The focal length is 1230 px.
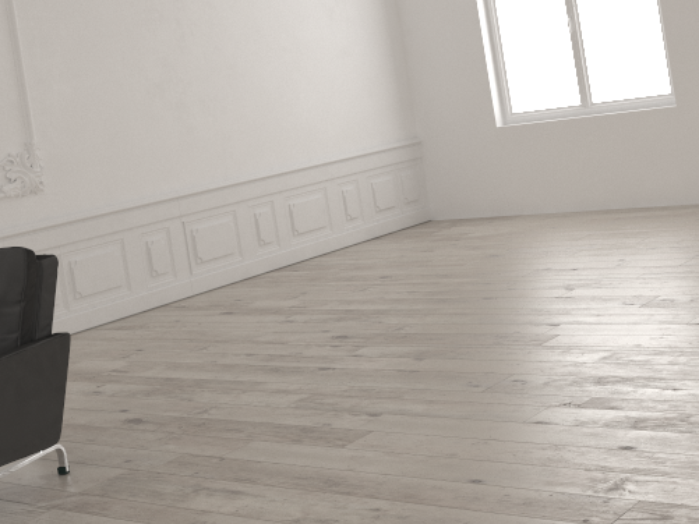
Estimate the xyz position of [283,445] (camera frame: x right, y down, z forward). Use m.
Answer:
(-0.27, 0.74, 5.16)

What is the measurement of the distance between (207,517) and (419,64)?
26.0ft

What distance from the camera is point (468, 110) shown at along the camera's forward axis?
37.8 feet

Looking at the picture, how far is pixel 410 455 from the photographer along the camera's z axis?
188 inches

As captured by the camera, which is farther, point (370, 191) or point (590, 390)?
point (370, 191)

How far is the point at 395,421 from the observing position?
5.27m

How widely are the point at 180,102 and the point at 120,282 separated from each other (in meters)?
1.51

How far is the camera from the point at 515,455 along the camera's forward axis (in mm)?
4600

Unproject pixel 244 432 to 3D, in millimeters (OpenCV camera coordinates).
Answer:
(-453, 726, 5441)

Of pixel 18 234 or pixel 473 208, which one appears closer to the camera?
pixel 18 234

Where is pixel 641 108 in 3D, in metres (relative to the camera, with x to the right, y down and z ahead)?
(2.51, -1.33, 10.64)

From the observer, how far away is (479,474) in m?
4.45

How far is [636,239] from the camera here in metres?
9.02

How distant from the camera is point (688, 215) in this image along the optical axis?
9.79 meters

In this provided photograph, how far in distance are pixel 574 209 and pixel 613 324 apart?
4.74 meters

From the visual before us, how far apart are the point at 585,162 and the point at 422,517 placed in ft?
23.7

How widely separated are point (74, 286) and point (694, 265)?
4134 millimetres

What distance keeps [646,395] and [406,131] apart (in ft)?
22.8

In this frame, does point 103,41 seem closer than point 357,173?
Yes

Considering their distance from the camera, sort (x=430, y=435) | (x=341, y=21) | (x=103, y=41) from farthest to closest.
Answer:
(x=341, y=21), (x=103, y=41), (x=430, y=435)

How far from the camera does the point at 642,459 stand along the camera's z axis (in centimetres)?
436

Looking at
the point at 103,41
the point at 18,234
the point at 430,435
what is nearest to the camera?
the point at 430,435

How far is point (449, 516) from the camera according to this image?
409cm
